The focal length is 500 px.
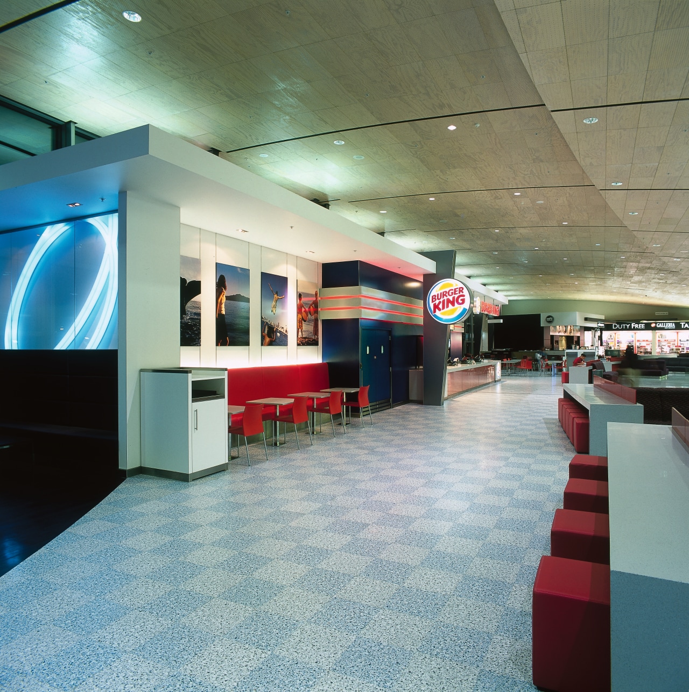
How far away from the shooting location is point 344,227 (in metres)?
8.20

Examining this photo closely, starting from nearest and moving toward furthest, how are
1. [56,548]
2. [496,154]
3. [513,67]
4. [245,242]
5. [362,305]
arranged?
[56,548] < [513,67] < [496,154] < [245,242] < [362,305]

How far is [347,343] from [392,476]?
5.11 meters

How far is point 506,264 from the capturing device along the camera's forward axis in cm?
1725

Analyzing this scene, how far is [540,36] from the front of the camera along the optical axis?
4.23 meters

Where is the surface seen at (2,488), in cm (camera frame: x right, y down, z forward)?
(-368, 154, 538)

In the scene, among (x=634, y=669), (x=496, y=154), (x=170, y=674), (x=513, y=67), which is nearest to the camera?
(x=634, y=669)

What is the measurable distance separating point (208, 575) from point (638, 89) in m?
5.82

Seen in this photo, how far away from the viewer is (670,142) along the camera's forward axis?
6.22 meters

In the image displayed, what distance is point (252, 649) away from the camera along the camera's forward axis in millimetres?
2430

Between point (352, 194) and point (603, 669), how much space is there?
26.9ft

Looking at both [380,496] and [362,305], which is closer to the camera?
[380,496]

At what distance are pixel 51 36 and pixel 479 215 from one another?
8.11 meters

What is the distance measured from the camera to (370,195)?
912cm

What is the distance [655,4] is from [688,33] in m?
0.56

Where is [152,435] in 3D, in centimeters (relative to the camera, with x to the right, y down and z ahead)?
(-224, 104, 582)

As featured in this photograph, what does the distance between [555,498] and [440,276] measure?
28.6ft

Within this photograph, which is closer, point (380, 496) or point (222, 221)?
point (380, 496)

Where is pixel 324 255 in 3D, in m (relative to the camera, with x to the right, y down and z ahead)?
(-0.40, -1.80, 9.89)

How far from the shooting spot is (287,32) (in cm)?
439

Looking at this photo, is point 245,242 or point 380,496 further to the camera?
point 245,242

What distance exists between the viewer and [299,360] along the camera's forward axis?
33.3 feet

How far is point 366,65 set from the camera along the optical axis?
489 cm
